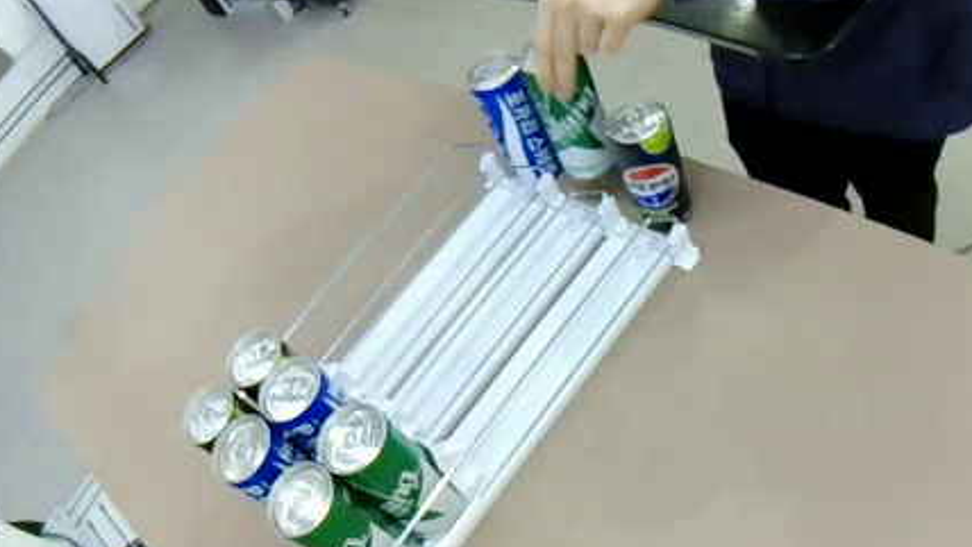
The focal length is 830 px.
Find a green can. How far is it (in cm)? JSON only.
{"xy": [366, 452], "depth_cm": 51.3}
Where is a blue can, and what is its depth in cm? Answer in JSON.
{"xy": [498, 85], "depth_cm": 67.7}
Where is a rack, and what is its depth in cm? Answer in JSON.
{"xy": [473, 312], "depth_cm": 71.9}
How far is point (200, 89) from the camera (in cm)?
281.1
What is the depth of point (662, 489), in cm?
60.0
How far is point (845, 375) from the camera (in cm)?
60.1
